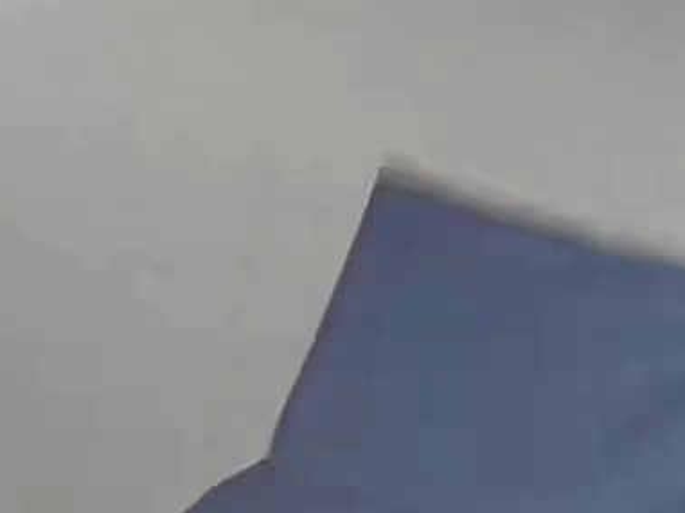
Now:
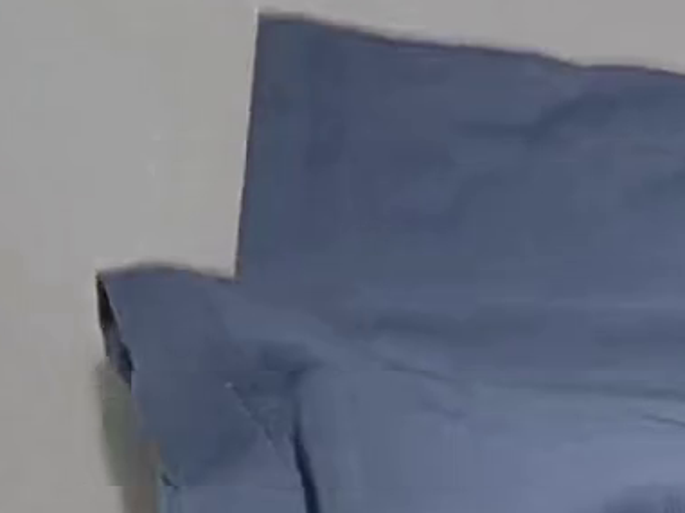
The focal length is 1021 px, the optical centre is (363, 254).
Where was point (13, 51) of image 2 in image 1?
[167, 193]
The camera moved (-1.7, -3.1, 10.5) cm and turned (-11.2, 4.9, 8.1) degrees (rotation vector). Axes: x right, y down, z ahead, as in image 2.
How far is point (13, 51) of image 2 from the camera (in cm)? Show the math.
In image 1: (167, 193)
Lens distortion: too large to triangulate
Depth ≈ 34.2 cm
